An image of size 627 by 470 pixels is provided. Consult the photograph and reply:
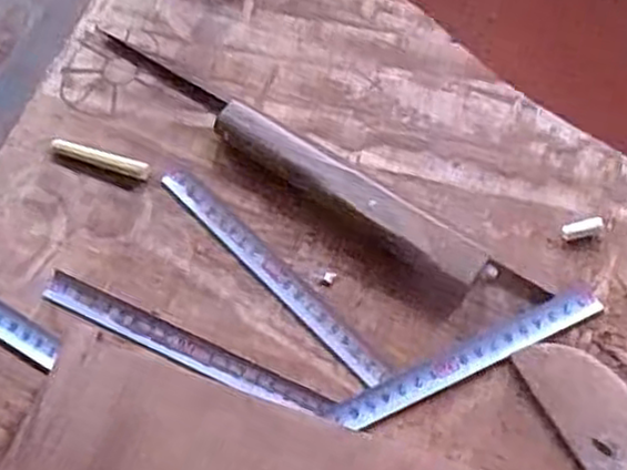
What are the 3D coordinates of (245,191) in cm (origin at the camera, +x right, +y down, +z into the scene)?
(-4.3, -2.8, 51.9)

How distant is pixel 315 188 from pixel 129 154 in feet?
0.406

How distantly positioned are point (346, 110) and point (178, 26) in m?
0.136

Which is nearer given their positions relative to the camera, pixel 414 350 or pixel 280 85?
pixel 414 350

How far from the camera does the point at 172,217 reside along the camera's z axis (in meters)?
0.513

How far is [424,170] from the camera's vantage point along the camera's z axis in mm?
527

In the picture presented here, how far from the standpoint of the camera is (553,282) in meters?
0.486

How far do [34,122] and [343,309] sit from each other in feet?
0.794

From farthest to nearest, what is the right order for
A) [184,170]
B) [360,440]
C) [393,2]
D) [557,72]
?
[393,2]
[184,170]
[360,440]
[557,72]

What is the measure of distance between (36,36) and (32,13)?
0.150 feet

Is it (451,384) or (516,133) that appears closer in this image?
(451,384)

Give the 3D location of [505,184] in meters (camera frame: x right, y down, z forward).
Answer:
(0.123, -0.032, 0.519)

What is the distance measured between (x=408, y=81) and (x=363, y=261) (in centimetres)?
13.6

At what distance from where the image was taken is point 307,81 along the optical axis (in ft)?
1.821

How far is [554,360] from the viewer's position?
463 mm

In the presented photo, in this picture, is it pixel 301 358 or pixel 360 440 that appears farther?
pixel 301 358

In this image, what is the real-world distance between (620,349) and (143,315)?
0.279 metres

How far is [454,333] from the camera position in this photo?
0.477 metres

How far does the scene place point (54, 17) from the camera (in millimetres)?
1596

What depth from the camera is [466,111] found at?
543 mm

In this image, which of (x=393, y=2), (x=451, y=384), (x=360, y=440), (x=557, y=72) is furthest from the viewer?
(x=393, y=2)

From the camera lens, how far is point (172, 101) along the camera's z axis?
547 millimetres

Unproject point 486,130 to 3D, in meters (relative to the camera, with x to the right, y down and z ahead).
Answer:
(0.115, -0.069, 0.538)
